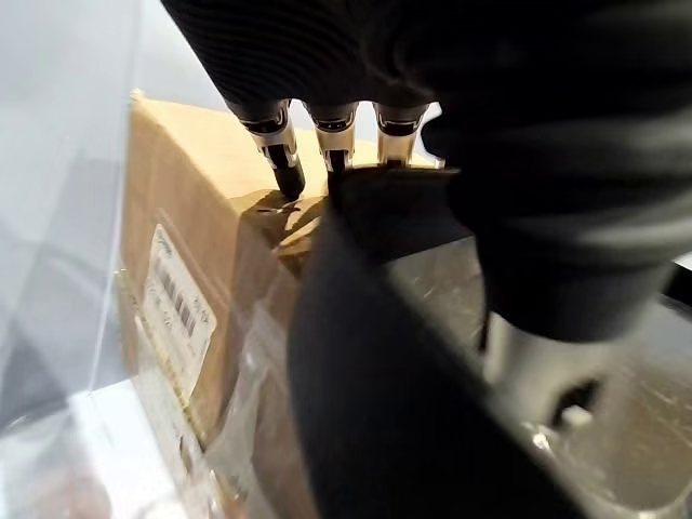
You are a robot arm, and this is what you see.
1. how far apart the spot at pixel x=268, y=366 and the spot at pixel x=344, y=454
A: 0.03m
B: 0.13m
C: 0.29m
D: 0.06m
D
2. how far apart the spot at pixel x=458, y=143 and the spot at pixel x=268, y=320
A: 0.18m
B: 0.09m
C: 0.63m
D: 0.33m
B
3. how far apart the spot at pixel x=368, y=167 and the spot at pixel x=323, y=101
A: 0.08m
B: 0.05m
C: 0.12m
B
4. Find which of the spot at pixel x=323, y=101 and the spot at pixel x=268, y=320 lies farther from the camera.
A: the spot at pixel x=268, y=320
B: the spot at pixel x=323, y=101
A
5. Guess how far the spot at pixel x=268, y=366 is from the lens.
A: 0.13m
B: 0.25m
A
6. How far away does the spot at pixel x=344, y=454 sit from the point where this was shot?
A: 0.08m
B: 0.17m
A
